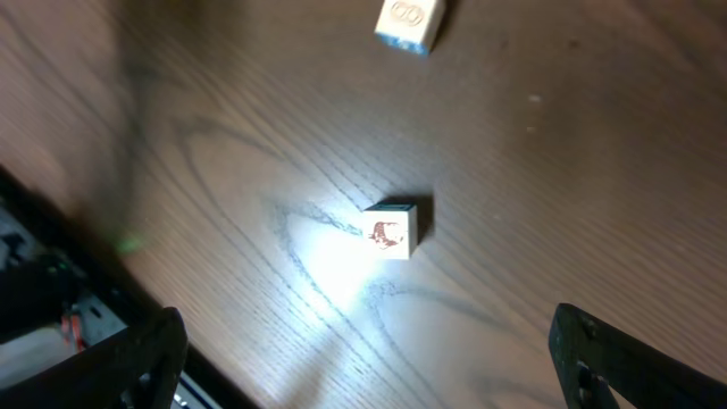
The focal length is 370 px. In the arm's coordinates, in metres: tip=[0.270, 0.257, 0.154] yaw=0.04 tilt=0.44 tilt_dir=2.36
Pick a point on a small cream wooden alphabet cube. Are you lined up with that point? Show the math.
Small cream wooden alphabet cube: pixel (390, 219)
Going straight down, the gripper lands at: (435, 228)
Error right in the image ≈ -0.024 m
Error up in the image ≈ 0.009 m
Image right, in the arm's axes = (cos(yaw), sin(yaw)) = (cos(0.04), sin(0.04)) = (0.999, 0.040)
Image up, in the arm's axes = (-sin(yaw), cos(yaw)) = (-0.040, 0.999)
Move = error right × image right + error up × image up = -0.024 × (0.999, 0.040) + 0.009 × (-0.040, 0.999) = (-0.024, 0.008) m
New position = tip + move = (0.270, 0.257) + (-0.024, 0.008) = (0.246, 0.265) m
Length of the move = √((-0.024)² + 0.008²) = 0.025 m
Lined up (within 0.02 m)? 0.025 ≥ 0.02, so no
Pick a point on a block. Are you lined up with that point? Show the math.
Block: pixel (410, 18)
Going straight down, the gripper lands at: (435, 228)
Error right in the image ≈ -0.013 m
Error up in the image ≈ 0.126 m
Image right, in the arm's axes = (cos(yaw), sin(yaw)) = (cos(0.04), sin(0.04)) = (0.999, 0.040)
Image up, in the arm's axes = (-sin(yaw), cos(yaw)) = (-0.040, 0.999)
Move = error right × image right + error up × image up = -0.013 × (0.999, 0.040) + 0.126 × (-0.040, 0.999) = (-0.018, 0.125) m
New position = tip + move = (0.270, 0.257) + (-0.018, 0.125) = (0.252, 0.382) m
Length of the move = √((-0.018)² + 0.125²) = 0.126 m
Lined up (within 0.02 m)? 0.126 ≥ 0.02, so no
